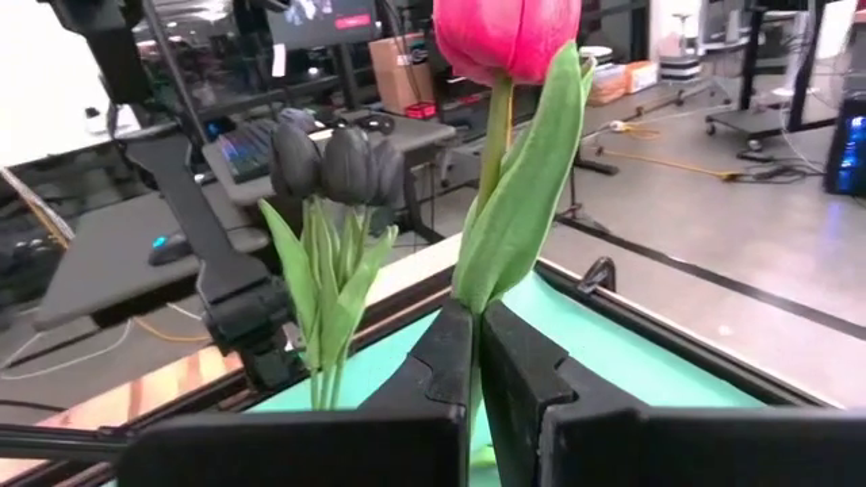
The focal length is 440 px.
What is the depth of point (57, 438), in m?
0.409
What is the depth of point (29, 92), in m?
2.160
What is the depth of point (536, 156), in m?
0.095
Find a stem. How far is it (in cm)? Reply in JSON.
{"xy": [504, 85], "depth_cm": 9.8}
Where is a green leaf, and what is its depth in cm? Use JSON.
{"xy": [509, 229], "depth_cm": 9.8}
